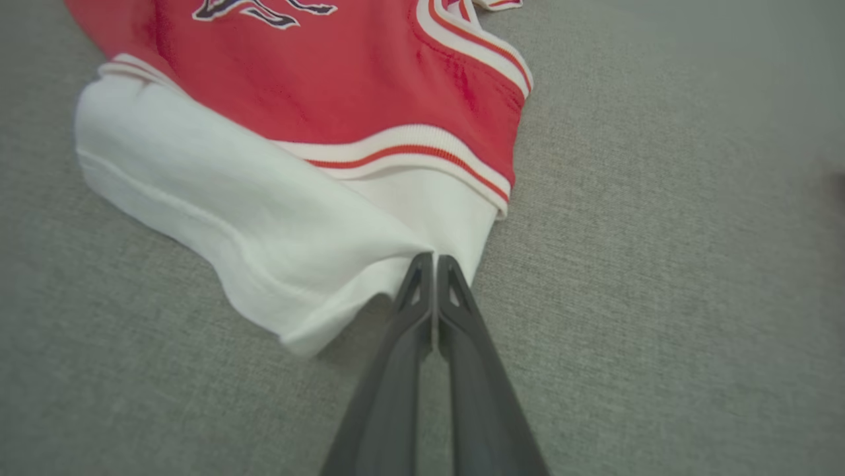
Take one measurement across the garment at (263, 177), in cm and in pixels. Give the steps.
True span ≈ 16.4 cm
Edge pixels: (85, 177), (513, 177)
Span in pixels = 513 - 85 = 428 px
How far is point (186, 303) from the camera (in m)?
0.108
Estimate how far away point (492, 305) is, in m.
0.117
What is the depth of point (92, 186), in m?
0.118
